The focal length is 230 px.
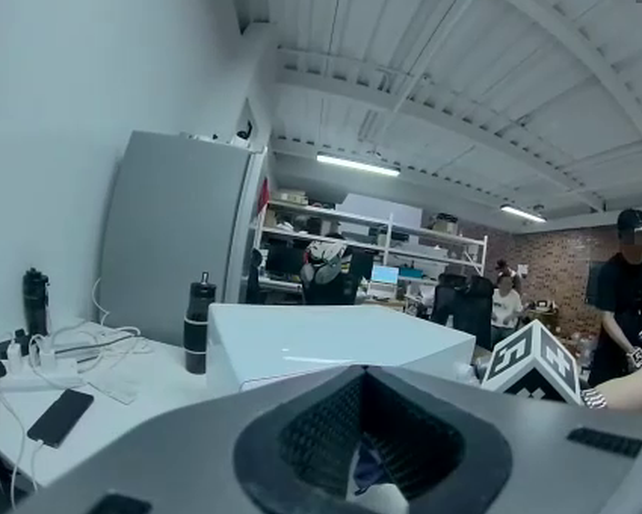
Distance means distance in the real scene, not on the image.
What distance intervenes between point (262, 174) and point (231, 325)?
2.489 feet

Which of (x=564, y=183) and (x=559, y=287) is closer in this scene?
(x=564, y=183)

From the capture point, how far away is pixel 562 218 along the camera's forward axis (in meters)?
2.953

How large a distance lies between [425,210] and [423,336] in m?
4.162

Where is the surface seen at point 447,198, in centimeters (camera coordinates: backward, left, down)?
(-385.9, -238.8, -113.1)

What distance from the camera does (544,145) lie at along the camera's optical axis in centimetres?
179.8

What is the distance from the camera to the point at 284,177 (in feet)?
13.132

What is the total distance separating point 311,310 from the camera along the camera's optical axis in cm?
49.9

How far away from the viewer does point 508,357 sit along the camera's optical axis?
0.151 metres

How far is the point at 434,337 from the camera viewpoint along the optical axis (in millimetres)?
378

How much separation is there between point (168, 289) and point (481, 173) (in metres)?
4.112

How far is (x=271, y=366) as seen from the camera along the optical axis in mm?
230

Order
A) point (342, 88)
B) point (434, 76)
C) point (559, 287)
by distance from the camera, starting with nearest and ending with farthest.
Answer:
point (434, 76)
point (342, 88)
point (559, 287)

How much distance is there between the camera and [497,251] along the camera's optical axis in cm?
457.8

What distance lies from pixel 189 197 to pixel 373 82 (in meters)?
2.104

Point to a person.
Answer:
[626,294]

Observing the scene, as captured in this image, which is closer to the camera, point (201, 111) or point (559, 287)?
point (201, 111)

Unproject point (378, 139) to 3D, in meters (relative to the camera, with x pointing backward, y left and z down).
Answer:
(-2.663, -0.695, -1.503)
